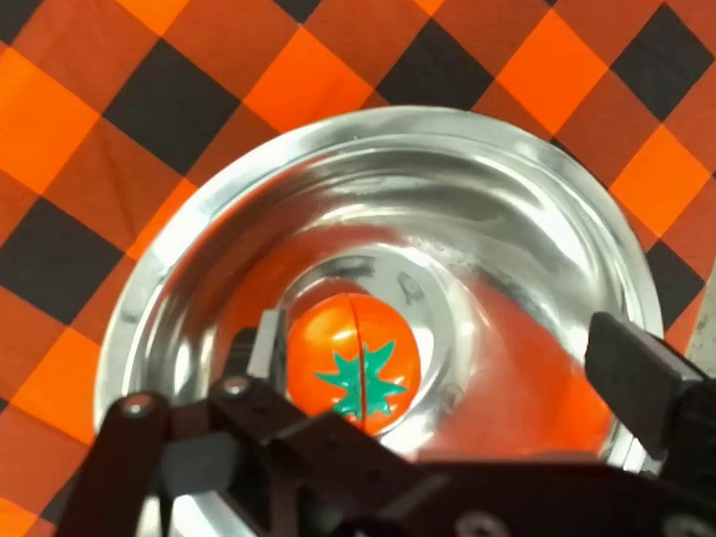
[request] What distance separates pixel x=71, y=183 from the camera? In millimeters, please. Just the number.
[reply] 216
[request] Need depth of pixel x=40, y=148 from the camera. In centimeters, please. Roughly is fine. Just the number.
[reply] 21
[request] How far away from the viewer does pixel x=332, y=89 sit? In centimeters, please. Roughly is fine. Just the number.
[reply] 23
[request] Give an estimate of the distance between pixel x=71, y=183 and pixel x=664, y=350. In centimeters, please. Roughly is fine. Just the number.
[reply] 21
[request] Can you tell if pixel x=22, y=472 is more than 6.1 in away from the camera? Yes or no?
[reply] yes
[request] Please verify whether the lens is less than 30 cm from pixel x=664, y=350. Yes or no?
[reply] yes
